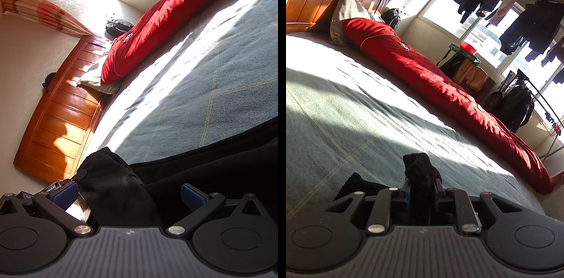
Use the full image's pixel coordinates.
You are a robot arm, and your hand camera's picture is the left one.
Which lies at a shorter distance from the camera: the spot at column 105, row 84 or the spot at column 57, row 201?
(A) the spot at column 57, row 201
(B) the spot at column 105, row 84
(A)
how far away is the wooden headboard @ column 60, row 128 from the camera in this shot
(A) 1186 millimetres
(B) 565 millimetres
(A)
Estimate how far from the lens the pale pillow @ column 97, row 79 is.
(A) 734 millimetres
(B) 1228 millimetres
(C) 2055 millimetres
(B)
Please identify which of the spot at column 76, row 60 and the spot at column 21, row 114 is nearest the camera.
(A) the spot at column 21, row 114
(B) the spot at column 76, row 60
(A)
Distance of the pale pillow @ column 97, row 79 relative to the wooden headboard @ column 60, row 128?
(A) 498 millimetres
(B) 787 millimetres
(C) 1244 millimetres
(A)
